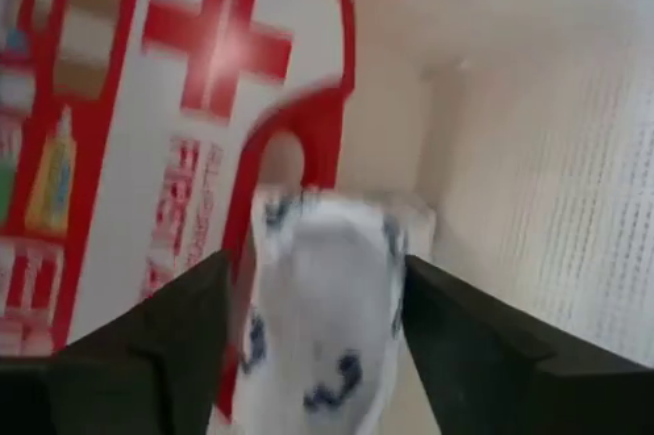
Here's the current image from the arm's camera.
Q1. Check whether the red first-aid pouch at (226, 53) lies right of the TCP. Return a boolean.
A1. False

Q2. Distance from the jaw tips to the red first-aid pouch at (226, 53) along the approach axis?
A2. 69 millimetres more.

Q3. How much up-down offset separates the red first-aid pouch at (226, 53) from the TCP's approach line in the tool frame?
A3. Target offset 53 millimetres up.

